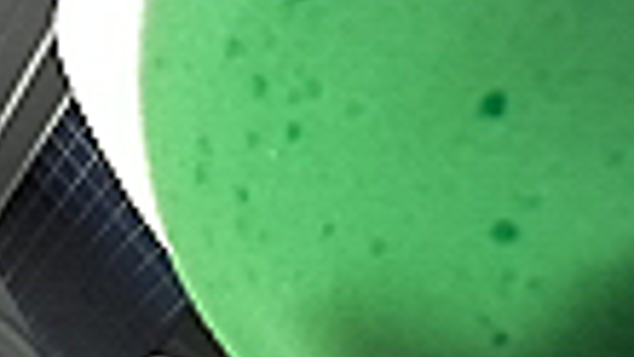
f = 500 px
> Next: the spot at (20, 37) or the spot at (2, 210), which is closer to the camera? Answer in a sentence.
Of the two, the spot at (20, 37) and the spot at (2, 210), the one nearest the camera is the spot at (20, 37).
> Tell me the distance from the camera to the spot at (89, 296). Answer in mm. Answer in a sentence.
The distance between the lens and the spot at (89, 296) is 1097mm.
> Could you work out the distance between the spot at (2, 210) and the spot at (89, 296) (mm)? Answer in a sentence.
The 3D distance between the spot at (2, 210) and the spot at (89, 296) comes to 292mm.
> Estimate the camera's range to the spot at (146, 261). Answer in mm. Answer in a sentence.
The camera sees the spot at (146, 261) at a depth of 998mm.
> Please report the distance between the lens and the spot at (8, 158). Answer in mm. Answer in a sentence.
As far as I can tell, the spot at (8, 158) is 1016mm from the camera.
> Guess how far the spot at (77, 319) is from the lens. Answer in mm. Answer in a sentence.
The z-distance from the camera to the spot at (77, 319) is 1131mm.
> Report the depth value at the spot at (54, 192). Answer in mm. Answer in a sentence.
The camera sees the spot at (54, 192) at a depth of 1062mm.
